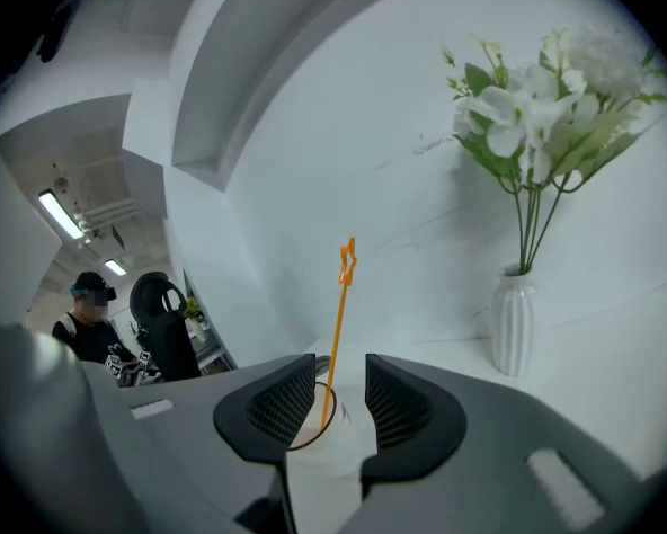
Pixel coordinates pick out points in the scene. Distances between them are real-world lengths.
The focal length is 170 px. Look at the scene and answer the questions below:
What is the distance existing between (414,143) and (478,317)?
249 millimetres

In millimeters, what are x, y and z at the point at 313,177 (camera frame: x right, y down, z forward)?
(-36, -160, 284)

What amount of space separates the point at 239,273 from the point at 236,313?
129 millimetres

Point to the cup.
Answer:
[312,430]

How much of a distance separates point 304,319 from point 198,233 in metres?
0.42

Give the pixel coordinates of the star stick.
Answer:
(336, 331)

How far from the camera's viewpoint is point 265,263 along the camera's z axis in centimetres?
48.6

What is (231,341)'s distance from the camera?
1.461 ft

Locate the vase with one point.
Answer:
[515, 322]

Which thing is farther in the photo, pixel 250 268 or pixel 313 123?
pixel 250 268

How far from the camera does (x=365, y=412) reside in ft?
0.58

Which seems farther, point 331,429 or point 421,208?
point 421,208

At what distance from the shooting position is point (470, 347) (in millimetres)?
191

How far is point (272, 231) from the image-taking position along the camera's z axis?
0.41 metres

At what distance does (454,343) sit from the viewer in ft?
0.71

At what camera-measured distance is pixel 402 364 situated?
8.2 cm

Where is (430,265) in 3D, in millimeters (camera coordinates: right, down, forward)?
(134, -3, 214)

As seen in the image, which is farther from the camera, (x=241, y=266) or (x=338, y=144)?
(x=241, y=266)

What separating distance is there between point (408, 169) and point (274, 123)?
306mm

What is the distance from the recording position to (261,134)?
1.069 feet
